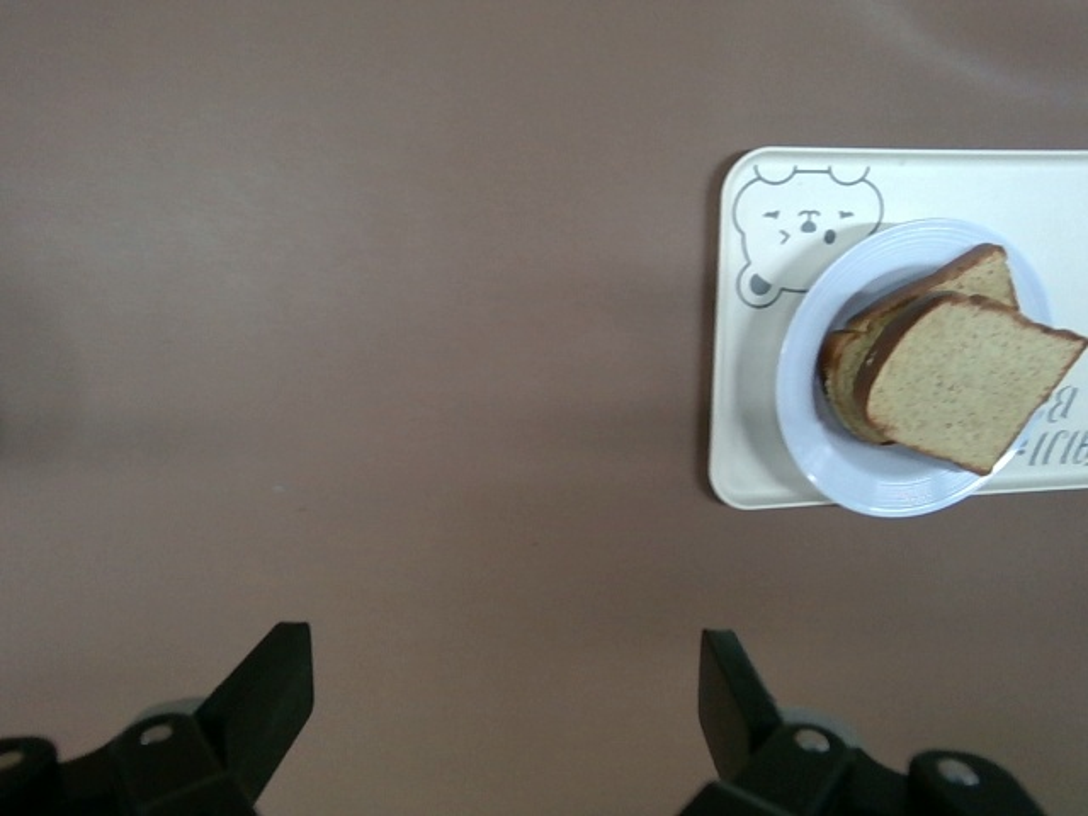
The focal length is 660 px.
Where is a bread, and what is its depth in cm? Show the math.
Pixel: (961, 369)
Edges: (933, 454), (996, 301)
Apparent span = √((996 - 933)² + (454 - 301)²) = 165 px
Physical span ≈ 11.3 cm
Depth = focal length · physical span / apparent span = 660 · 11.3 / 165 = 45.2 cm
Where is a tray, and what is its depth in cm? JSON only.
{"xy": [799, 204], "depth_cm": 47.5}
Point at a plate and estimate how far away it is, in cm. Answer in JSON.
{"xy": [878, 480], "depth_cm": 50.4}
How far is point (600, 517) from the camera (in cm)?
51.1
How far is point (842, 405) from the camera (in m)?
0.487
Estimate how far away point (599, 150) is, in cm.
45.1
